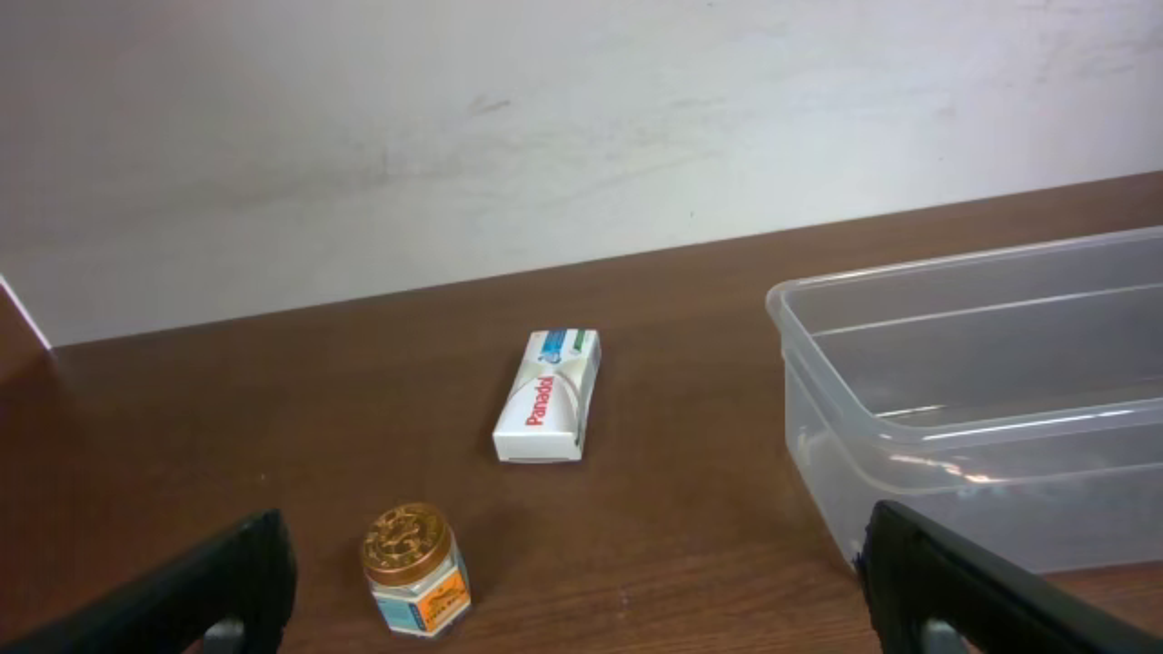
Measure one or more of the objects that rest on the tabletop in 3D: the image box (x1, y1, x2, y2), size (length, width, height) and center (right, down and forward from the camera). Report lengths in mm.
small jar with gold lid: [362, 503, 471, 638], [38, 35, 53], [-72, 116, 268] mm

